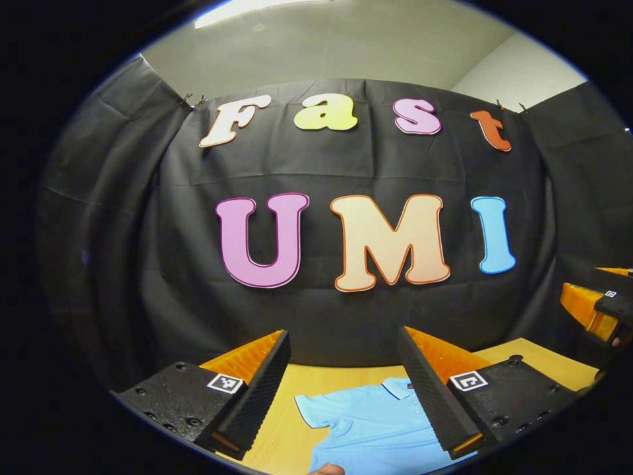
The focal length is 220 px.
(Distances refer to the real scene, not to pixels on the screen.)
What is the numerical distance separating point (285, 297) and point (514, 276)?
2.457 ft

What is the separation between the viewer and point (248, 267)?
1.970 feet

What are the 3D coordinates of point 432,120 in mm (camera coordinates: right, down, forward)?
(452, -551, 638)

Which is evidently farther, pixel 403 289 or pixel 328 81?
pixel 328 81

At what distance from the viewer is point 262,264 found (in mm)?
603

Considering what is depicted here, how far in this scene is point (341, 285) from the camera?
0.552 m

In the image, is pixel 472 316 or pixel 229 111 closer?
pixel 472 316

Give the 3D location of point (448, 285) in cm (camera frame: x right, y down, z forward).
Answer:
(37.2, 15.6, 50.0)

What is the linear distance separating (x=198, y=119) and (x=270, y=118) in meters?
0.515

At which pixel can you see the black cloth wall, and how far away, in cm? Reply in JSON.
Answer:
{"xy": [345, 164], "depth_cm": 63.6}

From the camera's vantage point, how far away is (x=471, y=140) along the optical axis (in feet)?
1.864

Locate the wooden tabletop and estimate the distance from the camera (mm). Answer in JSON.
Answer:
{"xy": [292, 382], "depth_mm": 470}

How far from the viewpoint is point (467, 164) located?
0.551 meters

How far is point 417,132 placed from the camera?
636mm

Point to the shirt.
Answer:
(371, 425)

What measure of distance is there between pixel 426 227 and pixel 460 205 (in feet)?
0.495

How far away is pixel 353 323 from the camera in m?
0.543

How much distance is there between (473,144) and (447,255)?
1.690ft

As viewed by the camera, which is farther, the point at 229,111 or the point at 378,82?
the point at 229,111

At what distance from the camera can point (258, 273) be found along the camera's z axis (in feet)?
1.939
